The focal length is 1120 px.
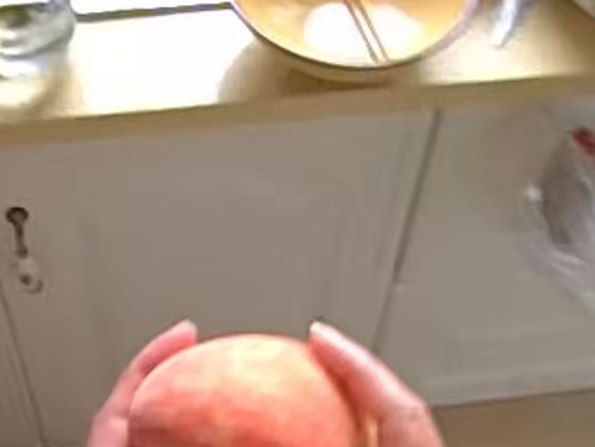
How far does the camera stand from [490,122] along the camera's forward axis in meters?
0.893

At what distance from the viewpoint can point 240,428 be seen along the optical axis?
0.364m

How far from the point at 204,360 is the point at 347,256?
666mm

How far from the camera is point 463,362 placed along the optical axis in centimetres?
130.7

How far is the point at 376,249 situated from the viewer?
1.061m

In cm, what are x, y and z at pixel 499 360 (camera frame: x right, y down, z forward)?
(22.3, 15.0, 129.4)

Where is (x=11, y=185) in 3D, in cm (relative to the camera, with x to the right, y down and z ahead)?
(-23.9, -3.2, 92.3)

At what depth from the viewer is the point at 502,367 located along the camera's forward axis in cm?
129.8

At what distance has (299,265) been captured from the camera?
3.347 ft

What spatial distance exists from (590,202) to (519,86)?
10.0 centimetres

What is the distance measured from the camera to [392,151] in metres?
0.970

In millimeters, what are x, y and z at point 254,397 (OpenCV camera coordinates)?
(-14, 56, 370)

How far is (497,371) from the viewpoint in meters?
1.299

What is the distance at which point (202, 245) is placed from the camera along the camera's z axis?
97.5 cm
